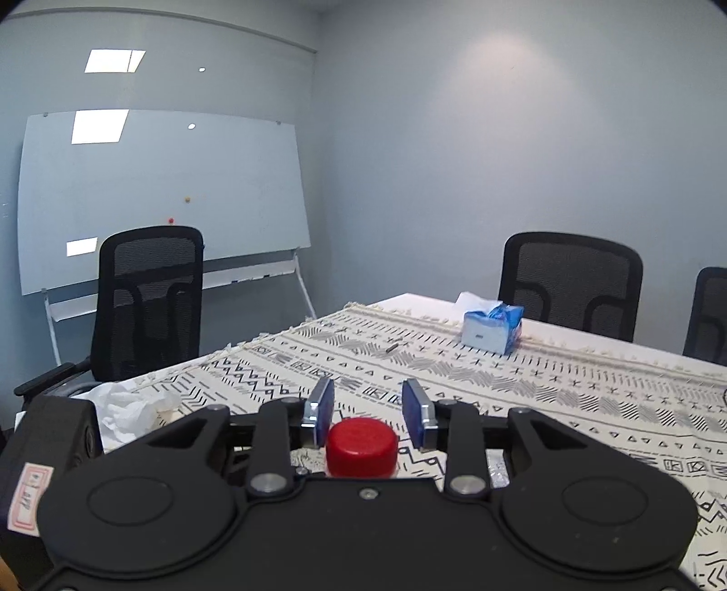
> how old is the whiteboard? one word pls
Unknown
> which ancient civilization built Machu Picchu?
Machu Picchu was built by the Inca.
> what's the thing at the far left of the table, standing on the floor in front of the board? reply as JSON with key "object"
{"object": "black office chair"}
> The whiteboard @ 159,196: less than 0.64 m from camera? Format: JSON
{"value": false}
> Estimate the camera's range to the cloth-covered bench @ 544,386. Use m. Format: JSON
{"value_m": 0.52}
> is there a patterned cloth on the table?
Yes, the table has a cloth with a dark geometric pattern on it.
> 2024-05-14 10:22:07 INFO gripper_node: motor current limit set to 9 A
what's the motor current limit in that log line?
The motor current limit is 9 A.
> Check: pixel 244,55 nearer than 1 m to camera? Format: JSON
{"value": false}
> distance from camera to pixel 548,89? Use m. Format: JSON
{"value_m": 1.25}
